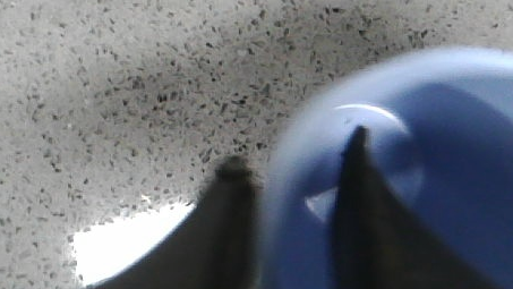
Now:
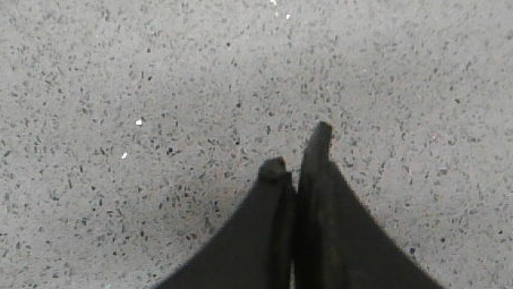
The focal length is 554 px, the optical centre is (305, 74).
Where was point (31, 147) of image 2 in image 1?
out of view
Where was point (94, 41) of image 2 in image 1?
out of view
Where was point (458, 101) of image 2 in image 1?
out of view
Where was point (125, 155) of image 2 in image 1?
out of view
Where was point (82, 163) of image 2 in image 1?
out of view
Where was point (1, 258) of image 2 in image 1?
out of view
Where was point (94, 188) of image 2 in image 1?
out of view
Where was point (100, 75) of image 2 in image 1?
out of view
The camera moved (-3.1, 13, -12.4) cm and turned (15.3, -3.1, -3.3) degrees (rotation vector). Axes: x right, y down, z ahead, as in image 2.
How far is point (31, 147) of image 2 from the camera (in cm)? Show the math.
Same point in image 1: out of view, so can't triangulate
Depth ≈ 27.4 cm
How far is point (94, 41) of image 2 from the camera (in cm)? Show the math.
Same point in image 1: out of view, so can't triangulate
Depth ≈ 29.1 cm
